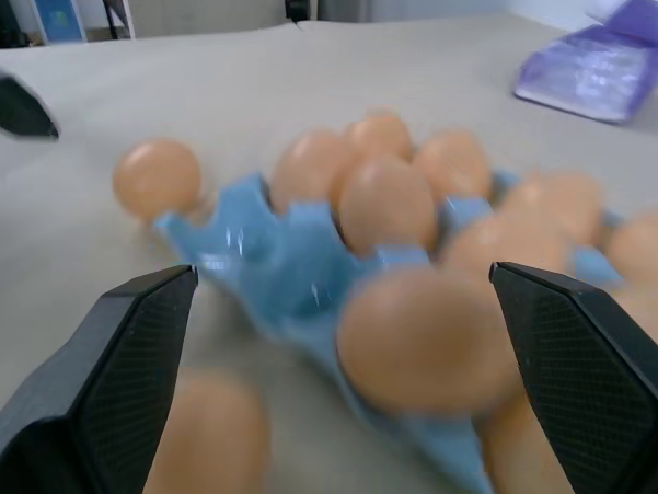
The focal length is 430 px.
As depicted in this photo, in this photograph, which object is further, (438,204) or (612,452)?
(438,204)

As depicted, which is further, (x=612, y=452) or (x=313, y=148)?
(x=313, y=148)

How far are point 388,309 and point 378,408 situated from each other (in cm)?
2.8

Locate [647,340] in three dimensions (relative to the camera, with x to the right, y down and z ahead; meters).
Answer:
(0.049, 0.014, 0.066)

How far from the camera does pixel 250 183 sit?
0.21 metres

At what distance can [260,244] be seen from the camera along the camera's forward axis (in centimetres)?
18.6

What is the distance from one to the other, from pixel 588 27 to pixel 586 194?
0.33 m

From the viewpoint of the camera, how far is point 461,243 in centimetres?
16.2

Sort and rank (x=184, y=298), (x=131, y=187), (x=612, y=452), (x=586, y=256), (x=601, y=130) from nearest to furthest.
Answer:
(x=612, y=452), (x=184, y=298), (x=586, y=256), (x=131, y=187), (x=601, y=130)

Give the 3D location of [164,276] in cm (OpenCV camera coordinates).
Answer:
(-3.4, 0.6, 8.9)

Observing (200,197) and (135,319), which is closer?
(135,319)

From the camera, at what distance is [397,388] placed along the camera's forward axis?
0.367 feet

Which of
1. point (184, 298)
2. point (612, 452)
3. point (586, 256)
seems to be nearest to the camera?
point (612, 452)

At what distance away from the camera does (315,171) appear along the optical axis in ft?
0.67

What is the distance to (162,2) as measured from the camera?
88.4 centimetres

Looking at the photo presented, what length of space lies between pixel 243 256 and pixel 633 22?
1.459ft

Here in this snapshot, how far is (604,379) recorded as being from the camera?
6.4cm

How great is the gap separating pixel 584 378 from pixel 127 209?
0.22 meters

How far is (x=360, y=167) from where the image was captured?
7.83 inches

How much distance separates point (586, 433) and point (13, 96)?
0.785 ft

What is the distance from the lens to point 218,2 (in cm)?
91.2

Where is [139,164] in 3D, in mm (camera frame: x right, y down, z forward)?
(-95, -41, 216)
